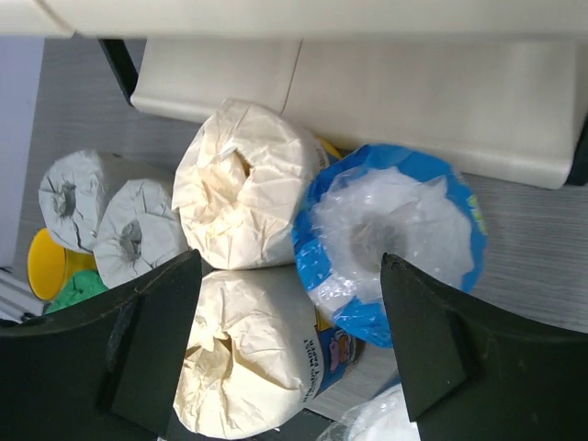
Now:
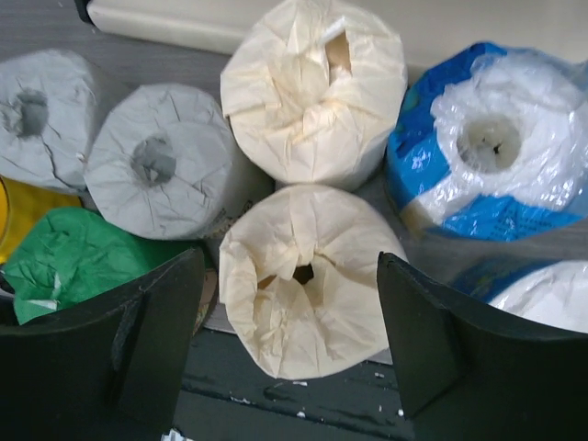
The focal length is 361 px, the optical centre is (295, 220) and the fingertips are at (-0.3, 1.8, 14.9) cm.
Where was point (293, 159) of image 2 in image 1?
[212, 250]
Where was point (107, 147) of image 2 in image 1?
[106, 228]
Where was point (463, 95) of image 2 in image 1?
[336, 203]
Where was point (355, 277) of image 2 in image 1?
[245, 362]
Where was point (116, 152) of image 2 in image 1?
[111, 232]
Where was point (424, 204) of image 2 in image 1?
[313, 300]
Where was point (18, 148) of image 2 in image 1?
[60, 225]
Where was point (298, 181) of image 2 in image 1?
[220, 268]
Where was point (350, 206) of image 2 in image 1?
[251, 296]
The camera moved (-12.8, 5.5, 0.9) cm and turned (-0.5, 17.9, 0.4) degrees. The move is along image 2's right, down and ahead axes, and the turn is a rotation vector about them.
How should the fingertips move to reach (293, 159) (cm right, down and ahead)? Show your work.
In image 1: (212, 250)
Lens distortion: small
Corrected for the turn = (212, 250) rotated by (0.5, -17.9, -0.4) degrees = (80, 252)
Disparity in x = 80 - 293 = -213 px
Pixels from centre = 80 - 295 = -215 px
Depth = (focal length * move right - pixels from centre * move ahead) / disparity = (361 * (-12.8) - (-215) * 0.9) / (-213) = (-4620.8 - (-193.5)) / (-213) = -4427.3 / (-213) = 20.8 cm
Right of the camera = (x - centre x) * depth / focal length = (293 - 295) * 20.8 / 361 = -0.1 cm
Down from the camera = (y - centre y) * depth / focal length = (159 - 220) * 20.8 / 361 = -3.5 cm
Offset = (right, down, depth) - fingertips = (-0.1, -3.5, 20.8) - (-0.3, 1.8, 14.9) = (0.2, -5.3, 5.9) cm
Between the fingers? no
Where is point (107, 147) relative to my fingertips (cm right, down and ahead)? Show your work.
In image 1: (106, 228)
Lens distortion: small
Corrected for the turn = (106, 228) rotated by (0.5, -17.9, -0.4) degrees = (-73, 229)
Disparity in x = -73 - 107 = -180 px
Pixels from centre = -73 - 295 = -368 px
Depth = (focal length * move right - pixels from centre * move ahead) / disparity = (361 * (-12.8) - (-368) * 0.9) / (-180) = (-4620.8 - (-331.2)) / (-180) = -4289.6 / (-180) = 23.8 cm
Right of the camera = (x - centre x) * depth / focal length = (107 - 295) * 23.8 / 361 = -12.4 cm
Down from the camera = (y - centre y) * depth / focal length = (147 - 220) * 23.8 / 361 = -4.8 cm
Offset = (right, down, depth) - fingertips = (-12.4, -4.8, 23.8) - (-0.3, 1.8, 14.9) = (-12.1, -6.6, 8.9) cm
Between the fingers? no
